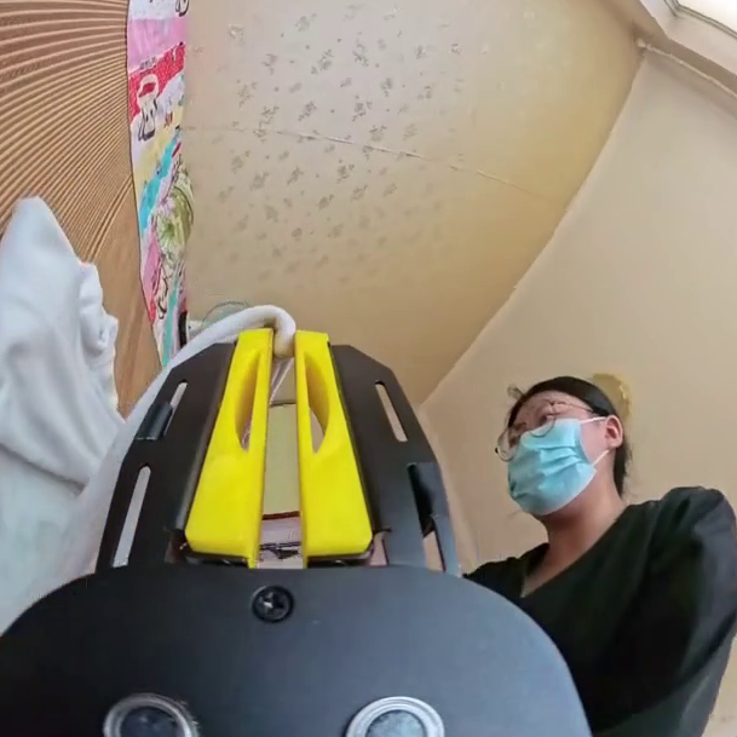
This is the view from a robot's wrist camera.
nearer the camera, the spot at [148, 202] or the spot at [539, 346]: The spot at [148, 202].
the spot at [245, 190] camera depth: 139 cm.
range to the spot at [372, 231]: 185 cm.
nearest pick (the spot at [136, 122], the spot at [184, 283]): The spot at [136, 122].
